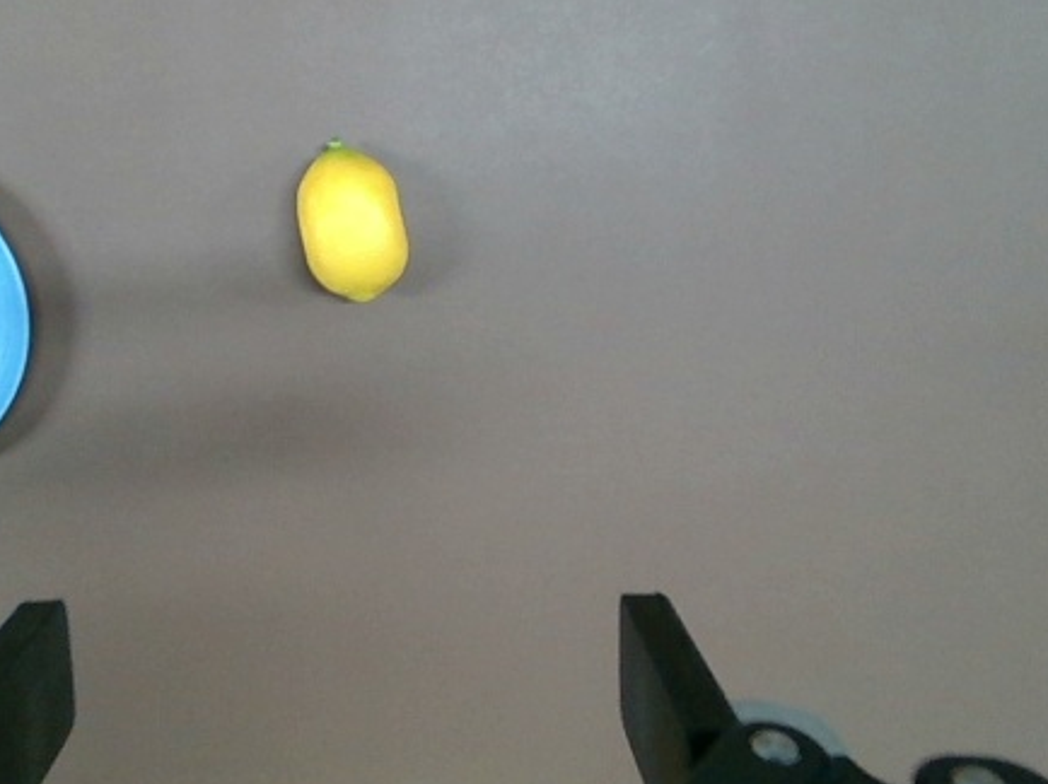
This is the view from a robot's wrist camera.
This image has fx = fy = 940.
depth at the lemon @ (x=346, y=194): 50.7 centimeters.
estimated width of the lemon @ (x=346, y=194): 5.6 centimeters.
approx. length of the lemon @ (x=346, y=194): 9.4 centimeters.
